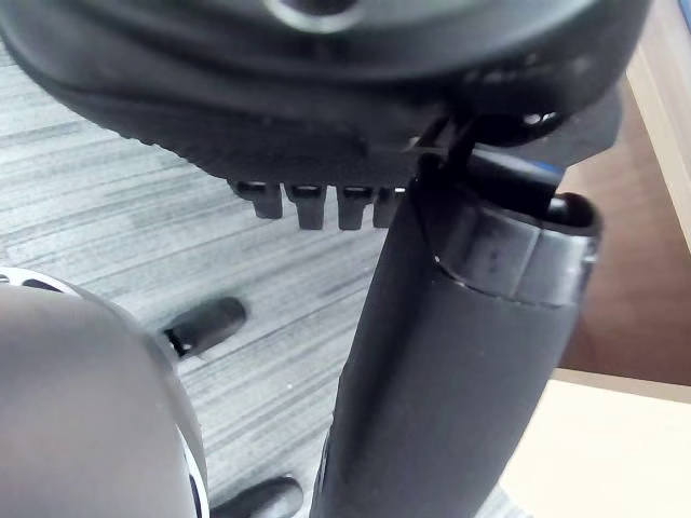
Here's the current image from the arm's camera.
**What's the extra depth of the spot at column 28, row 104 beyond the spot at column 334, row 424? Tell me briefly.**
About 41.0 centimeters further away.

**So how far away from us is the spot at column 368, row 191 in this picture? Tell me briefly.**
Depth: 10.8 centimeters.

**Who's farther from the camera here, the spot at column 209, row 467 or the spot at column 40, row 499? Tell me briefly.**
I think the spot at column 209, row 467.

**how far away is the spot at column 66, row 495 from the camera in this shot
Tell me briefly.**
The spot at column 66, row 495 sits about 9.0 centimeters away.

**Does the spot at column 24, row 84 lie beyond 20 centimeters of the camera?**
Yes.

**What's the spatial distance between the spot at column 24, row 84 and the spot at column 66, row 495? Tell me briefly.**
Approximately 67.1 centimeters.

**How far apart, point to point, are the spot at column 209, row 467 and the spot at column 28, row 104? Tell me briefly.**
About 62.3 centimeters, straight-line.

